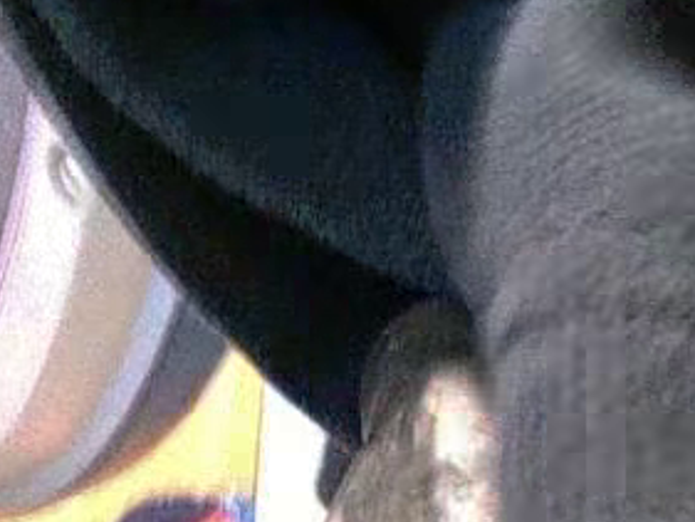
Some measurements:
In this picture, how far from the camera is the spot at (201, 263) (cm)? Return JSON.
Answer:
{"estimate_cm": 8.8}
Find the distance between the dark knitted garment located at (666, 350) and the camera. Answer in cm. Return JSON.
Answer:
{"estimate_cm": 4.7}
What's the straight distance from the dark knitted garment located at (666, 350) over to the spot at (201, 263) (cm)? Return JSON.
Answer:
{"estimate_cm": 4.9}
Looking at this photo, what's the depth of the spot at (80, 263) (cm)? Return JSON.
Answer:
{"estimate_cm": 20.4}
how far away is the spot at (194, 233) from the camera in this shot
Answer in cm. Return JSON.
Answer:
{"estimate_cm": 8.7}
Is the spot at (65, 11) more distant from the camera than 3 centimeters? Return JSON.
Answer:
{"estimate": true}
